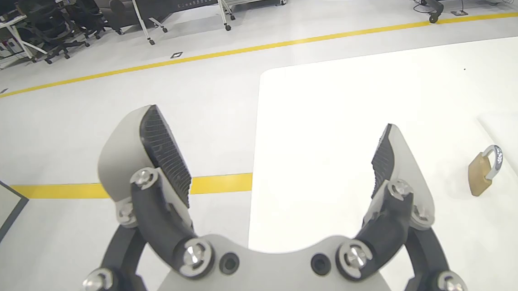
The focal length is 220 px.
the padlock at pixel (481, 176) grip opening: 3.4 cm
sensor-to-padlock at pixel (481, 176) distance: 24.3 cm
